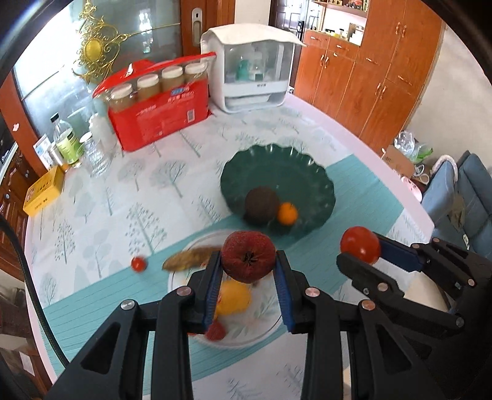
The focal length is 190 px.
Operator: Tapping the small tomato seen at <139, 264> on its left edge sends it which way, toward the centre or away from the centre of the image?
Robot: toward the centre
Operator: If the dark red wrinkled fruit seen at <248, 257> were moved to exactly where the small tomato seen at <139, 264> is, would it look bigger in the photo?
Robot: no
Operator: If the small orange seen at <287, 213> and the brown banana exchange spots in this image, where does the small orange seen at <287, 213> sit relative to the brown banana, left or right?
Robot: left
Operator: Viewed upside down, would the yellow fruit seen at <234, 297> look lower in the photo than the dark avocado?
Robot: no
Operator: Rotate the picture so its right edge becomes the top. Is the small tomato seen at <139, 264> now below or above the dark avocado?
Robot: below
